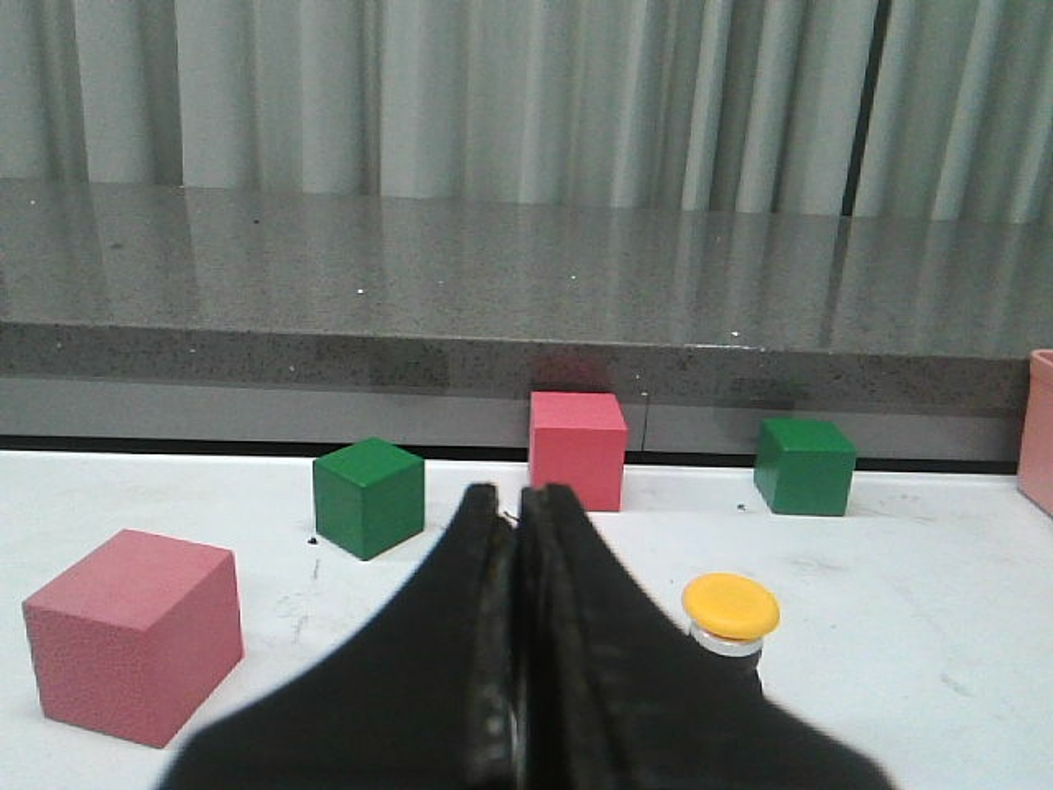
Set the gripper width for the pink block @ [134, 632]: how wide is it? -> approx. 93 millimeters
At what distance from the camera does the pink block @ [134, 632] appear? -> approx. 318 millimeters
